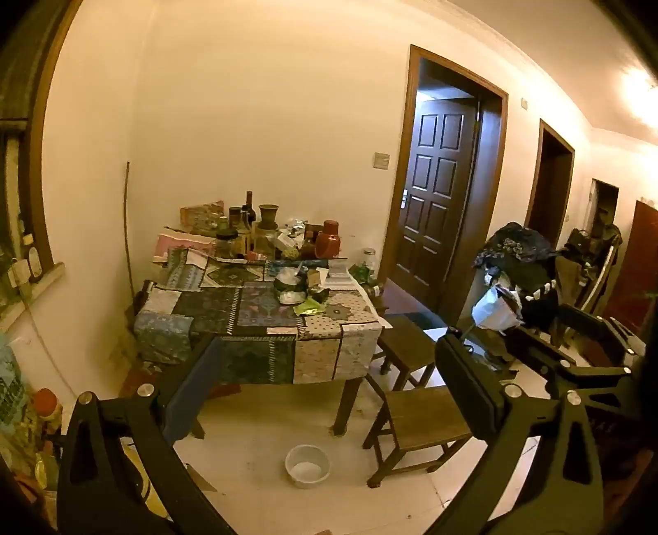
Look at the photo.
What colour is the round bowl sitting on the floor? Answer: White
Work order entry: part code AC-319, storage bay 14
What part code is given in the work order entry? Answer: AC-319
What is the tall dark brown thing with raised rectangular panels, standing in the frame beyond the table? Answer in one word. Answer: Door
In this picture, how far from the camera is the table @ (263, 313)? Answer: ~72.0 cm
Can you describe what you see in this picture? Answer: A room with cream walls has a patterned cloth-covered table crowded with bottles and jars, wooden stools beside it, a bowl on the tiled floor, and a dark door behind, with black gripper parts in the foreground.
